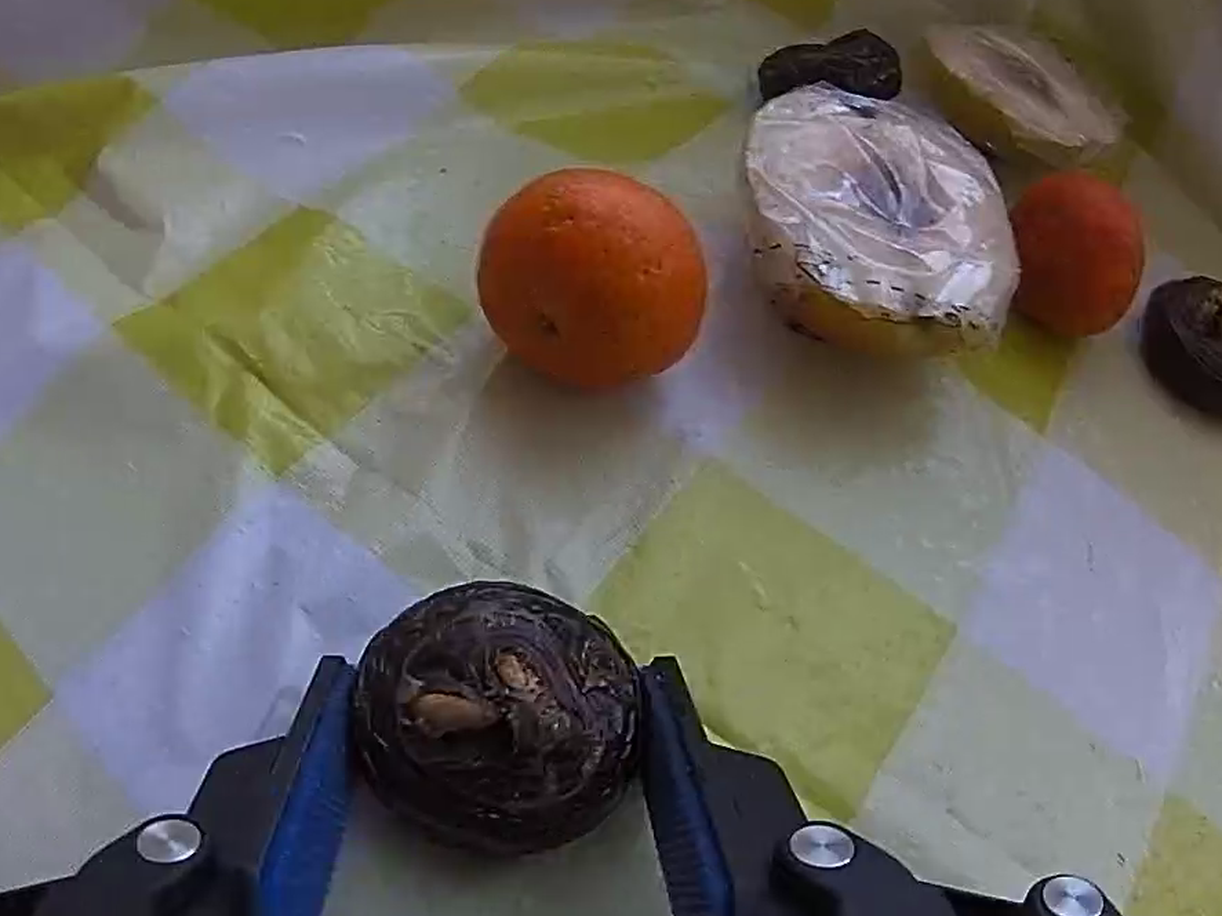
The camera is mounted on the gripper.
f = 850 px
[request] Does the dark fruit near (497, 737) measure less than 0.09m from side to side? Reply YES or NO.
[reply] YES
[request] Checking: how far is the dark fruit near (497, 737) from my camera right now? Tell me briefly.
[reply] Looks like 0.105m.
